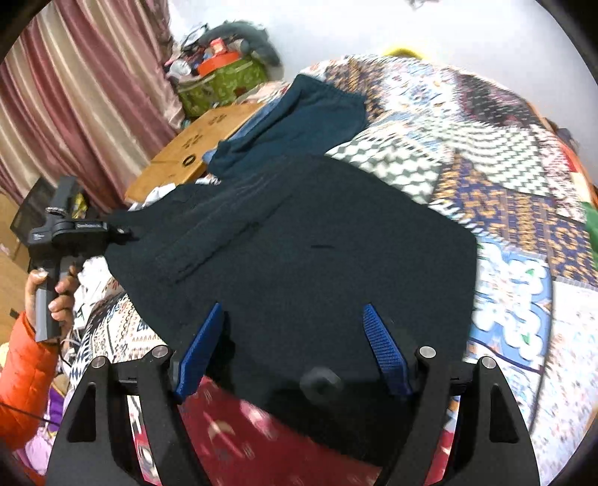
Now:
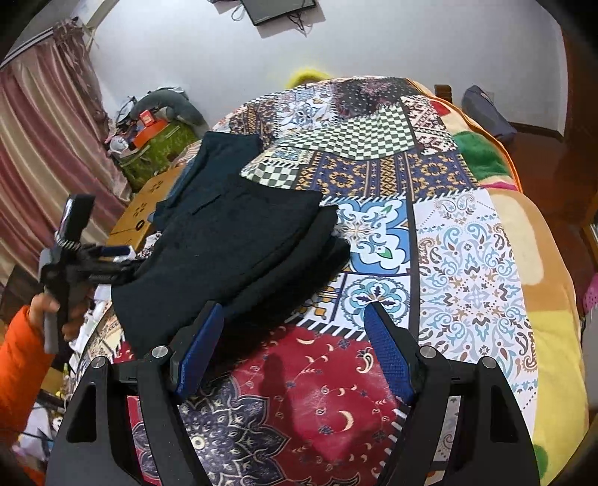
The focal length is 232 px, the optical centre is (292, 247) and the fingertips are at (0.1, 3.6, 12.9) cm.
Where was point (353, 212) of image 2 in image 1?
[499, 260]
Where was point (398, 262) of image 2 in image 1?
[534, 353]
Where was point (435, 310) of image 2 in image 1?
[546, 423]
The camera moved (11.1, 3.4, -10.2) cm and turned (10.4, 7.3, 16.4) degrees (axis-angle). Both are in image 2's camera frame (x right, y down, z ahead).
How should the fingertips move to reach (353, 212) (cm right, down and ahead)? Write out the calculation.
Same point in image 1: (499, 260)
Lens distortion: too large to triangulate
Depth ≈ 29.2 cm
Right of the camera ≈ 8.0 cm
Down from the camera ≈ -4.6 cm
Offset = (right, down, depth) - fingertips = (8.0, -4.6, 29.2) - (0.1, 3.6, 12.9) = (7.9, -8.2, 16.3) cm
Would closing now pinch that exact spot? no
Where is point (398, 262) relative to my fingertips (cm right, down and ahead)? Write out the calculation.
Same point in image 1: (534, 353)
Lens distortion: too large to triangulate
Depth ≈ 21.2 cm
Right of the camera ≈ 10.6 cm
Down from the camera ≈ 1.4 cm
Offset = (right, down, depth) - fingertips = (10.6, 1.4, 21.2) - (0.1, 3.6, 12.9) = (10.5, -2.2, 8.3) cm
Would closing now pinch that exact spot? no
